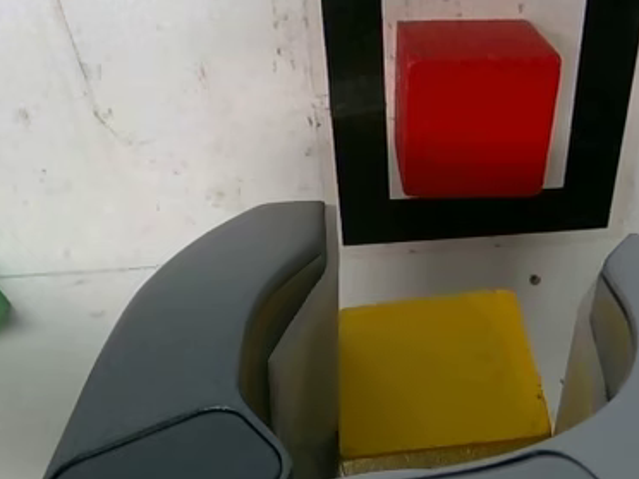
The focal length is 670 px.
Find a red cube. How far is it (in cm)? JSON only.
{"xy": [476, 91], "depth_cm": 17.6}
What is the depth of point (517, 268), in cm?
25.4
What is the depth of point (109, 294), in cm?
26.8
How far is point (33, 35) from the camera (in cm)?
20.9
